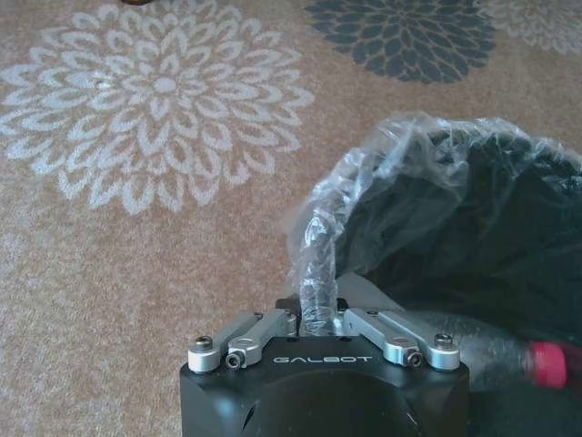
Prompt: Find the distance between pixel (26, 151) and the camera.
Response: 467 mm or so.

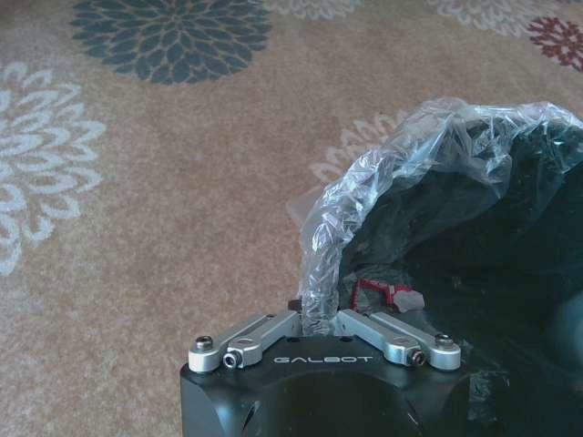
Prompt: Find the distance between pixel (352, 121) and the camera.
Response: 642 mm or so.

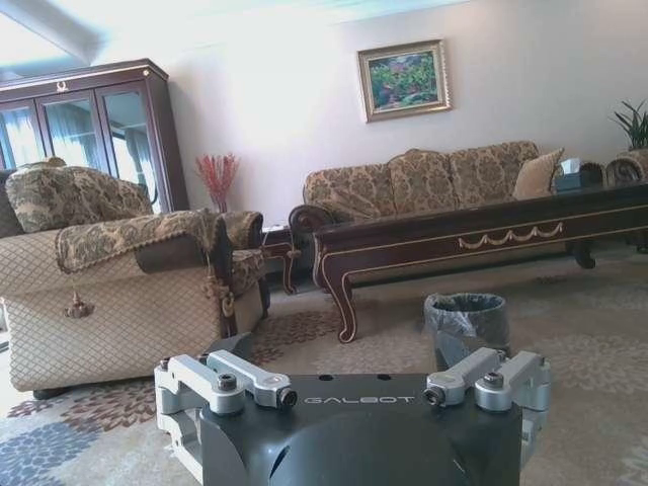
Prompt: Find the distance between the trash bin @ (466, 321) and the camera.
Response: 1078 mm or so.

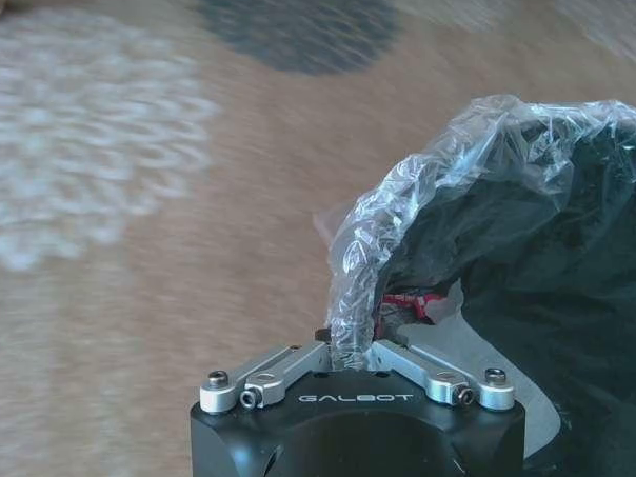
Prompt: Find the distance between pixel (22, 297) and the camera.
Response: 428 mm or so.

